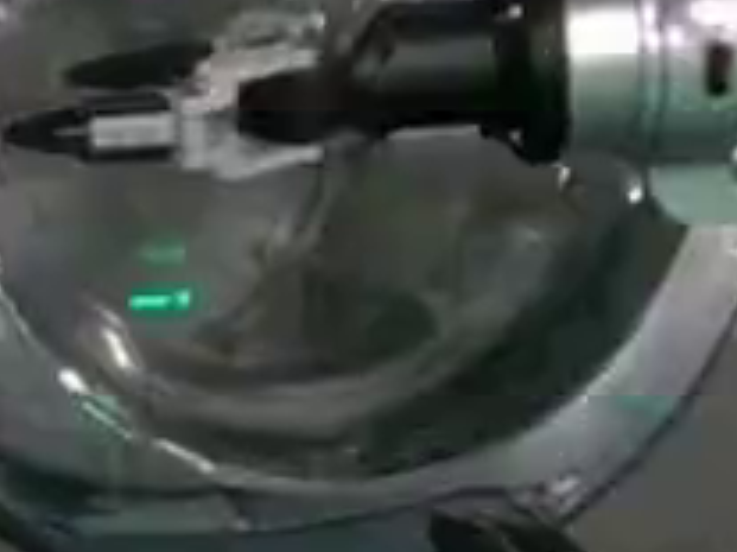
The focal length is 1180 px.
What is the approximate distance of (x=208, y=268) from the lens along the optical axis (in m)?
0.621

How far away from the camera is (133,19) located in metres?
0.572

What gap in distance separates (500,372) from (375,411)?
71 millimetres

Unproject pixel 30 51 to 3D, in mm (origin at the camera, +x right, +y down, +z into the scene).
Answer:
(-165, -110, 554)

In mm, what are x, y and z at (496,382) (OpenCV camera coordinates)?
(64, 57, 656)

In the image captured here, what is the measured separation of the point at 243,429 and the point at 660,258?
0.237m

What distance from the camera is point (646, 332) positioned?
25.90 inches

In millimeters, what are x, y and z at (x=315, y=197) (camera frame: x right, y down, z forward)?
(-32, -43, 646)

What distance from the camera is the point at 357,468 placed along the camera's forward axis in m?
0.613

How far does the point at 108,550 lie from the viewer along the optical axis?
55.5 centimetres

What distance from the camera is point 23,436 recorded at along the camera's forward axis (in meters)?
0.535

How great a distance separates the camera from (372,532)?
0.605 metres

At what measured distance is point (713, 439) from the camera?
0.745m

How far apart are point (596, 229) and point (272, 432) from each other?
20.6 centimetres

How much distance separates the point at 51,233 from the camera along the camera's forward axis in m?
0.574
